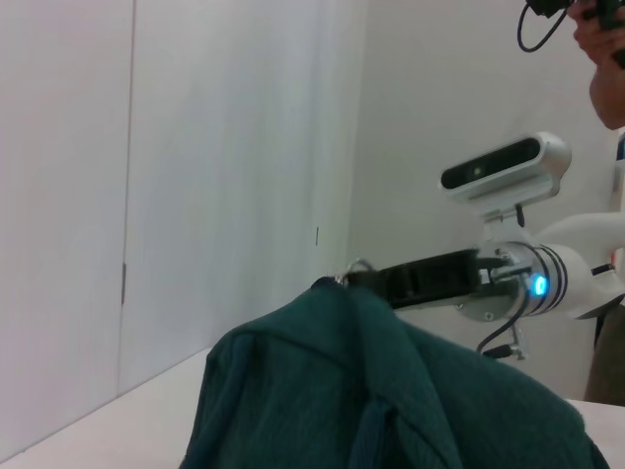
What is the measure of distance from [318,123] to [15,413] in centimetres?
95.4

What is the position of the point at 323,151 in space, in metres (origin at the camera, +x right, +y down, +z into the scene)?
(0.025, -0.194, 1.406)

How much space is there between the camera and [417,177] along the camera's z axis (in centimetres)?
175.9

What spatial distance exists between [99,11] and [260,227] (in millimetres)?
522

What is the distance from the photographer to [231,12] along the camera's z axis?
844 millimetres

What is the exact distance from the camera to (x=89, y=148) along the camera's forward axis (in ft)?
1.87

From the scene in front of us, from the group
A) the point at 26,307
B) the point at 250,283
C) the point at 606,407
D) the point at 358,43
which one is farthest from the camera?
the point at 358,43

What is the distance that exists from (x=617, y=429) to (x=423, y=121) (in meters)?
1.19

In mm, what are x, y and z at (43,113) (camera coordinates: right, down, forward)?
(-226, -103, 509)

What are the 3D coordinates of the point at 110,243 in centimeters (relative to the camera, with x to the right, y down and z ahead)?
(-20.8, 0.9, 61.8)

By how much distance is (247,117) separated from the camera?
93.7 cm

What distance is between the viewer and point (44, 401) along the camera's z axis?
0.55 metres

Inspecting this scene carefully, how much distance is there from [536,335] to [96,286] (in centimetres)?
141.6

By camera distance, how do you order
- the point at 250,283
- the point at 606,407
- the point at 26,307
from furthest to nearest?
1. the point at 250,283
2. the point at 606,407
3. the point at 26,307

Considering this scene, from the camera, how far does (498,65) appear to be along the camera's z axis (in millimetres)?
1700

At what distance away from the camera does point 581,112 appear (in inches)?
65.46

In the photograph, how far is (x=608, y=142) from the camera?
5.426 ft

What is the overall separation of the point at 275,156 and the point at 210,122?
0.28 metres

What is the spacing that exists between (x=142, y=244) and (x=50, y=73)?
223mm

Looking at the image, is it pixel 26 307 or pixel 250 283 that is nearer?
pixel 26 307

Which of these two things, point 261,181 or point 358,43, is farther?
point 358,43

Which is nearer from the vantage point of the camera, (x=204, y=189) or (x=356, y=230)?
(x=204, y=189)

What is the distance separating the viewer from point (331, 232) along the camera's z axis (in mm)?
1567
